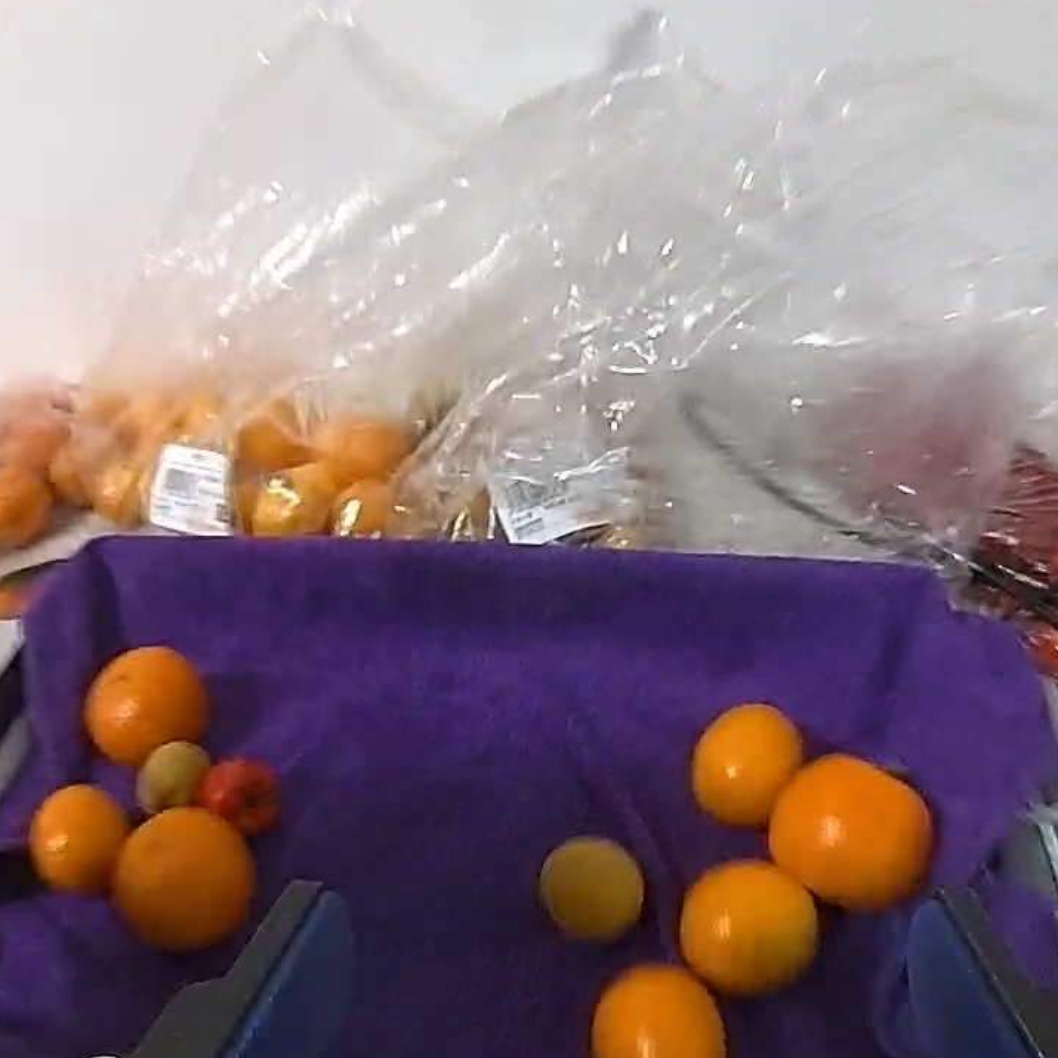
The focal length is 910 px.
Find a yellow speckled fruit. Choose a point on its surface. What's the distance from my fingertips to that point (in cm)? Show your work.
Where the fingertips would meet: at (635, 911), depth: about 12.9 cm
Yellow speckled fruit: at (592, 885), depth: about 23.2 cm
Forward = object depth - fingertip depth = 23.2 - 12.9 = 10.3 cm
Right of the fingertips: about -1.0 cm
Down from the fingertips: about 2.2 cm
Distance = sqrt(forward^2 + right^2 + down^2) = sqrt(10.3^2 + (-1.0)^2 + 2.2^2) = 10.6 cm
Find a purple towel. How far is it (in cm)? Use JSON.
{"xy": [452, 712], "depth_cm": 29.7}
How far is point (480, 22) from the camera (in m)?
0.313
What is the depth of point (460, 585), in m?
0.310
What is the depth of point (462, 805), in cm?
27.0
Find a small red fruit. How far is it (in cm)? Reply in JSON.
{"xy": [238, 786], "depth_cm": 25.3}
